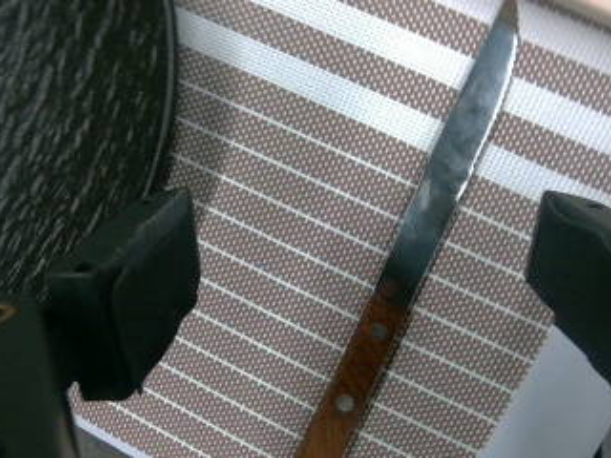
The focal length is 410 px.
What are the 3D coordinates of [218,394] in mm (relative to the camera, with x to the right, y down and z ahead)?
(-33, 63, 161)

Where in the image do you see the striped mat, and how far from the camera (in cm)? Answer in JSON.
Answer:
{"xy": [312, 172], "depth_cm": 14.6}

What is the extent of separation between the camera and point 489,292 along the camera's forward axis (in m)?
0.138

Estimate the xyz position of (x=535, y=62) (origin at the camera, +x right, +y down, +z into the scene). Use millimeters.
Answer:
(74, -54, 127)

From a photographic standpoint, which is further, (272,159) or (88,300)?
(272,159)

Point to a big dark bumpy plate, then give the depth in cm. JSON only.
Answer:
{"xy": [35, 134], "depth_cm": 15.3}

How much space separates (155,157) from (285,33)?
2.39 inches

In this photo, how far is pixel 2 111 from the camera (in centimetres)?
15.5

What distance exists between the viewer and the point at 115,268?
0.229 ft

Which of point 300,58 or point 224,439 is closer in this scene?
point 300,58

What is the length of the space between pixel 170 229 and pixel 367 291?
0.261 ft

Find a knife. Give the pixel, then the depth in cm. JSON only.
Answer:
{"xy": [426, 220], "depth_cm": 13.7}

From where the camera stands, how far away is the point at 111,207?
5.64 inches

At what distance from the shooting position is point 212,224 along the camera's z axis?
0.507 feet

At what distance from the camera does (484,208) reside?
135 mm

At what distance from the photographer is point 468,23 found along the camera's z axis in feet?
0.428

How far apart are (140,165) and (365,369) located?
103 mm

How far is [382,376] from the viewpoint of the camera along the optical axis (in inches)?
5.83

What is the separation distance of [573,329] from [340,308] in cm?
7.8

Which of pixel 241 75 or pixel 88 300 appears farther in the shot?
pixel 241 75
